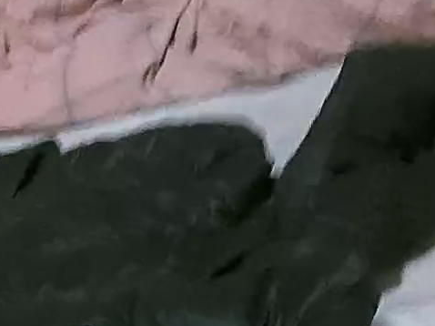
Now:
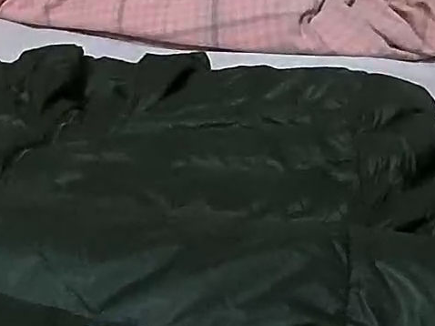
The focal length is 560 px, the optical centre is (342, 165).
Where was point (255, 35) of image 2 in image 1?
[107, 102]
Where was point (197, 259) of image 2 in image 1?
out of view
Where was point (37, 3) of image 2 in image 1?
out of view
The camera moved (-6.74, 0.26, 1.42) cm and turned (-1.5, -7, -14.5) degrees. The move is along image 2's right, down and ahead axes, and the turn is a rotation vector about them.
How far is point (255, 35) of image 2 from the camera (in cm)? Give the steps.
Same point in image 1: (107, 102)
Lens distortion: too large to triangulate
Depth ~ 58.2 cm
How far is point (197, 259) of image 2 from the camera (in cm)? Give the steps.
Same point in image 1: out of view, so can't triangulate
Depth ~ 17.6 cm
